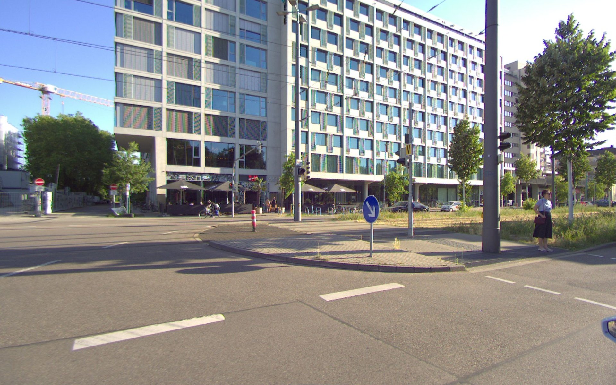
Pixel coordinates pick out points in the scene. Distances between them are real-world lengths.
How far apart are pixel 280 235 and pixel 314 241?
139cm

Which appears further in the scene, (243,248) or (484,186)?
(484,186)

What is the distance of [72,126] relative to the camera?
74659 millimetres

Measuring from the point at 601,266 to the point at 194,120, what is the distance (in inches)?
1495

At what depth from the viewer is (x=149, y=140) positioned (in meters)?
39.3

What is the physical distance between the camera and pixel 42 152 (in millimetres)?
72415

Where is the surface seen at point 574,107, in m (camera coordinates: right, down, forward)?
(9.18, -2.91, 10.97)

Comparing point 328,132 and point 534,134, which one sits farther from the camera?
point 328,132

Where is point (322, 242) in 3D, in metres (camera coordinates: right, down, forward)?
(0.33, 1.21, 8.35)

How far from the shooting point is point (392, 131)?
168ft

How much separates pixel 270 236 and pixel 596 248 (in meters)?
9.72

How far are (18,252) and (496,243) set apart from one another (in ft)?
38.5

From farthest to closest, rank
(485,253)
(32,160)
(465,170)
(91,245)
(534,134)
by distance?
(32,160), (465,170), (534,134), (91,245), (485,253)

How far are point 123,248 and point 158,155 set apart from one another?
3072 centimetres

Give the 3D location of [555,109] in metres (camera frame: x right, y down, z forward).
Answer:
(8.76, -2.92, 11.26)

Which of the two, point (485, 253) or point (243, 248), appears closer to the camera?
point (243, 248)

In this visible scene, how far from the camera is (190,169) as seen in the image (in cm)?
3734

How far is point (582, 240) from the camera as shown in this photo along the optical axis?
33.6 feet

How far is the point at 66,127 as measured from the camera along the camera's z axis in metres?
74.1

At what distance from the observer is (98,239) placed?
31.9 ft

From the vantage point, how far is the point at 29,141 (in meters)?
75.7

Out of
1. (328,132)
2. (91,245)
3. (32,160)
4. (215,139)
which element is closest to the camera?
(91,245)

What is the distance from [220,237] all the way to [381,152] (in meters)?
43.5
